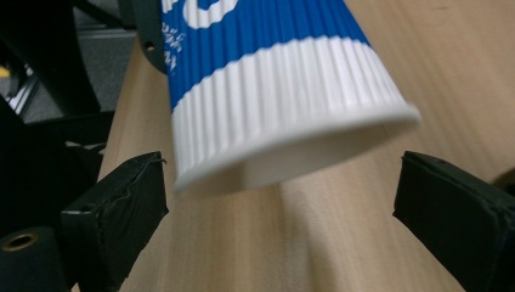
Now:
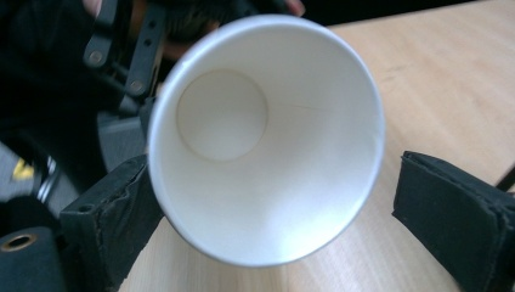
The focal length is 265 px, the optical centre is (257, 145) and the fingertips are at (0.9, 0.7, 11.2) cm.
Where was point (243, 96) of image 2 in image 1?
out of view
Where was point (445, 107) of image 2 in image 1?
[504, 53]
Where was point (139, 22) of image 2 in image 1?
out of view
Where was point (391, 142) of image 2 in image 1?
[433, 86]
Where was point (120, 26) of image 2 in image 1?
out of view
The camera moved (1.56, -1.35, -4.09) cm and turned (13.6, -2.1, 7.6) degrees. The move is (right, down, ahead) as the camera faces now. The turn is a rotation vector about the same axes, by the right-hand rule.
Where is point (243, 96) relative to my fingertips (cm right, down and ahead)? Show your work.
Same point in image 1: out of view, so can't triangulate
Depth ~ 10.3 cm
Right of the camera = (x - centre x) * depth / focal length = (243 - 257) * 10.3 / 265 = -0.5 cm
Down from the camera = (y - centre y) * depth / focal length = (96 - 145) * 10.3 / 265 = -1.9 cm
Offset = (right, down, depth) - fingertips = (-0.5, -1.9, 10.3) - (0.9, 0.7, 11.2) = (-1.4, -2.6, -0.9) cm
If I closed now, would that point be between the fingertips? no
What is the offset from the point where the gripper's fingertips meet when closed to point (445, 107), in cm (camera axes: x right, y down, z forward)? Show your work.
Same point in image 1: (504, 53)
Lens distortion: small
Corrected for the turn = (504, 53) rotated by (-13.6, 2.1, -7.6) degrees = (496, 86)
Shift in x = 496 - 445 = 51 px
Pixels from centre = 496 - 257 = 239 px
Depth = (focal length * move right - pixels from centre * move ahead) / shift = (265 * 1.56 - 239 * (-4.09)) / 51 = (413.4 - (-977.51)) / 51 = 1390.91 / 51 = 27.3 cm
Right of the camera ~ 19.6 cm
Down from the camera ~ -4.0 cm
Offset = (right, down, depth) - fingertips = (19.6, -4.0, 27.3) - (0.9, 0.7, 11.2) = (18.7, -4.7, 16.1) cm
If I closed now, would that point be between the fingertips? no
